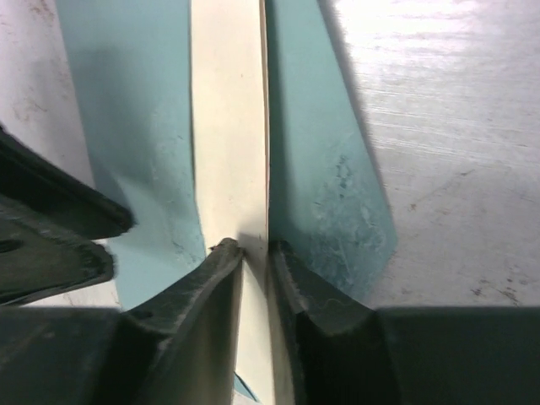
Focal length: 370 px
measured depth of the spot at x=238, y=268: 0.127 metres
the spot at x=99, y=110 observed depth: 0.185 metres
the spot at x=460, y=178 z distance from camera: 0.107 metres
